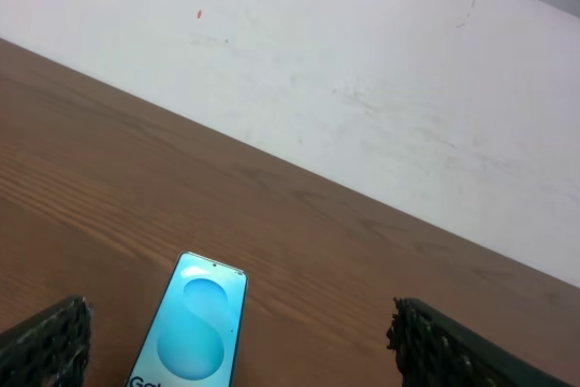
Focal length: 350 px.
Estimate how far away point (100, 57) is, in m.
0.602
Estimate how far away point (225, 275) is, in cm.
32.6
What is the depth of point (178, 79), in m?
0.596
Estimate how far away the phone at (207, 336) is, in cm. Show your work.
Actual size: about 6.7 cm
Endpoints: (154, 318), (236, 347)
Size in pixels = sqrt((236 - 154)^2 + (347 - 318)^2) = 87 px
Distance = focal length * actual size / size in pixels = 350 * 6.7 / 87 = 27.0 cm
